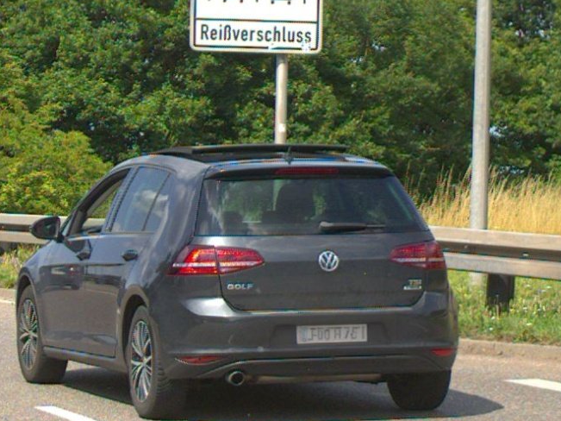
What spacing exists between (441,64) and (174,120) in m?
12.4

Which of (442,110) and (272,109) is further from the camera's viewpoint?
(442,110)

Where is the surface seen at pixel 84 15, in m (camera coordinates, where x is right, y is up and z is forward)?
(-4.69, 4.67, 70.85)

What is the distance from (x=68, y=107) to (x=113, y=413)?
170 feet

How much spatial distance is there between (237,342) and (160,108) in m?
53.4

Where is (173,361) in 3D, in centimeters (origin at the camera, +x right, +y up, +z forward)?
(-57, -81, 1593)

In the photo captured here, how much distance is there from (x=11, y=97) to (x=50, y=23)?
3851mm

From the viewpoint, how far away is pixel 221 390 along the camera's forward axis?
49.9ft

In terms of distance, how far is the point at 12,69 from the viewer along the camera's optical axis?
225 ft

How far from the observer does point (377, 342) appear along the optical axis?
15.2m

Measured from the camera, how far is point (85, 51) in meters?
70.2

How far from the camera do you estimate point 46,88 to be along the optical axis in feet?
224

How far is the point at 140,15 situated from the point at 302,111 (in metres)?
4.62

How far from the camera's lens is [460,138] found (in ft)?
264

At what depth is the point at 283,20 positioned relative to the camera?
2820 cm

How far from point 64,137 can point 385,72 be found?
50.0 ft

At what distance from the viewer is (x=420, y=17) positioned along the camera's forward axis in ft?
256

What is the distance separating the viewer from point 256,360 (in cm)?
1505

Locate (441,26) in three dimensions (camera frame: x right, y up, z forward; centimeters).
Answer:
(423, 481, 7810)
